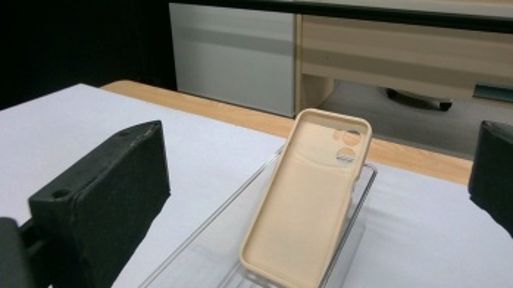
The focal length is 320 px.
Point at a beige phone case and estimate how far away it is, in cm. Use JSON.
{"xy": [294, 232], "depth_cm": 28.6}
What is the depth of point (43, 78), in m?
1.315
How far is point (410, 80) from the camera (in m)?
1.401
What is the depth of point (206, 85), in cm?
195.1
